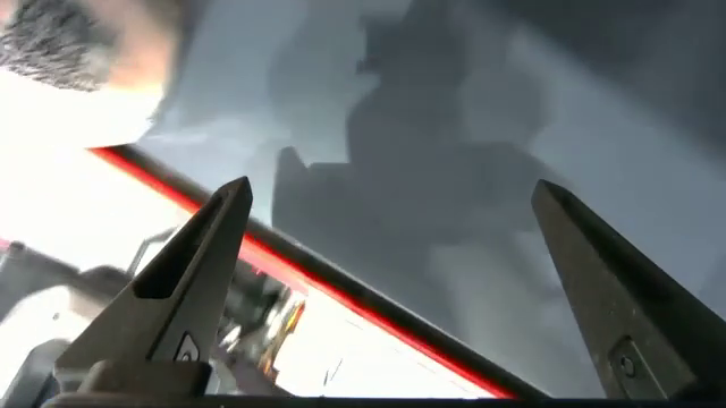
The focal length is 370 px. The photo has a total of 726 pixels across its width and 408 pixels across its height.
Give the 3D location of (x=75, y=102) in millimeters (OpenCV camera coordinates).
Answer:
(-98, -35, 126)

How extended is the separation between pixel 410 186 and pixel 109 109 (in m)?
0.128

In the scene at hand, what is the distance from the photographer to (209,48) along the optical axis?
17.3cm

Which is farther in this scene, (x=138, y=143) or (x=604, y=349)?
(x=138, y=143)

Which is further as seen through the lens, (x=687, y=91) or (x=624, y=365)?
(x=687, y=91)

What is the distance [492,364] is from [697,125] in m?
0.151

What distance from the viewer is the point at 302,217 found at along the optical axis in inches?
7.02

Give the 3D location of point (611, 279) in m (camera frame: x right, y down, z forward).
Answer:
(0.055, 0.017, 0.082)

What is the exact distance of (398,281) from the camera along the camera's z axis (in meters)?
0.180

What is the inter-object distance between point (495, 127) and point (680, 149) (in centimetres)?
8.9

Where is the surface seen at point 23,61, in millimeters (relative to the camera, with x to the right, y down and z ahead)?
(-95, -40, 103)

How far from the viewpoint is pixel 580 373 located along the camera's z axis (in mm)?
182

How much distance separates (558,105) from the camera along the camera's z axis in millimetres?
174

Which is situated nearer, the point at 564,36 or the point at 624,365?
the point at 624,365

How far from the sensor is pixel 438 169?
176 millimetres

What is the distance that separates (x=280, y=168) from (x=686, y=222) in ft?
0.648

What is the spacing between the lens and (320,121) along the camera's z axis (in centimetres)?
17.5

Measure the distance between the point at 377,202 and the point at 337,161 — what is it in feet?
0.089

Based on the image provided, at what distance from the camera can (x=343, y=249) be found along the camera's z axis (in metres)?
0.179

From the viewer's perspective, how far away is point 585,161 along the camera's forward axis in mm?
176

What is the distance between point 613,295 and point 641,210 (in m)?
0.124
